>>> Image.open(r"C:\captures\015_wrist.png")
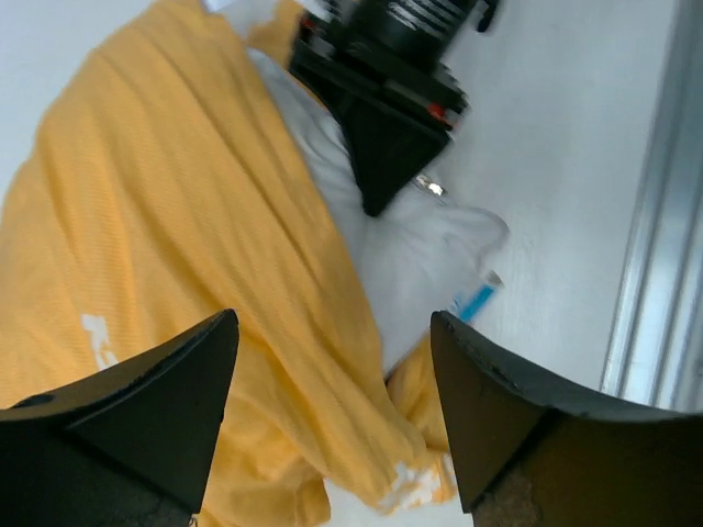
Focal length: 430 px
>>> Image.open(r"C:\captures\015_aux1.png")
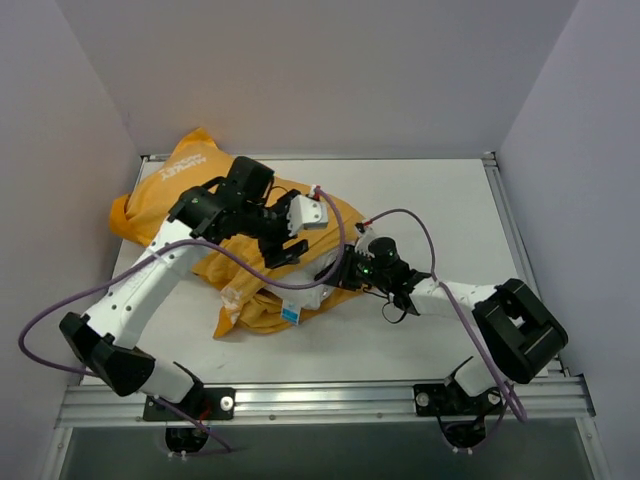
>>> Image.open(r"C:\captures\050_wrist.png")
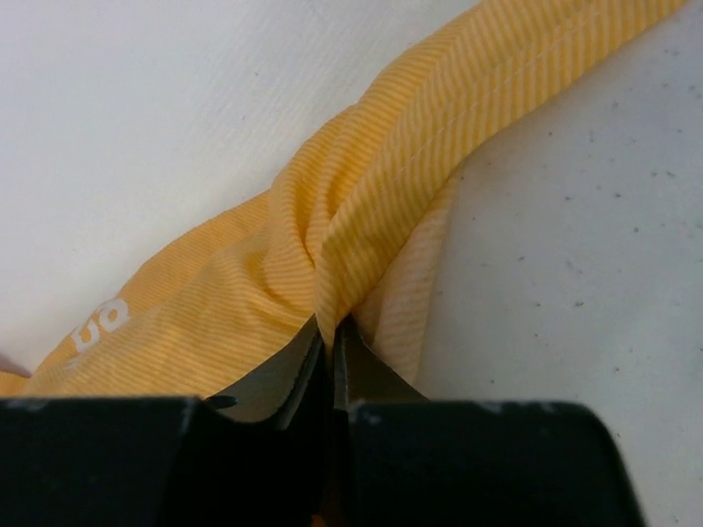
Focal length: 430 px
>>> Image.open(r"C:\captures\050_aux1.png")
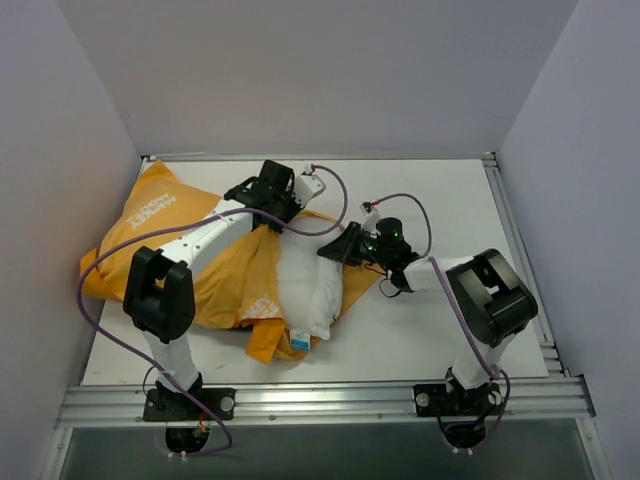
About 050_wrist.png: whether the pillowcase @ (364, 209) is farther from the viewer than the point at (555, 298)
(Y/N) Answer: N
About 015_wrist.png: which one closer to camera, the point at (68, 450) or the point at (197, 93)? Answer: point at (68, 450)
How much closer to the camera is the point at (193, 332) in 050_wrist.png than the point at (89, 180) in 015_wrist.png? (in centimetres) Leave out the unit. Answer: 7.2
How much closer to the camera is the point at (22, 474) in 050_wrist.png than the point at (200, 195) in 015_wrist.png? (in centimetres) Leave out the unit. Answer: 23.2
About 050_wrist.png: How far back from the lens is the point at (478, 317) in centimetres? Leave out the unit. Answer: 22.4
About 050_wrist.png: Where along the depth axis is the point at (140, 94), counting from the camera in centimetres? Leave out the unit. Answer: 27.5
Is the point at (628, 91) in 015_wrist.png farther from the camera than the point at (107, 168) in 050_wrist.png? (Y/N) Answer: Y
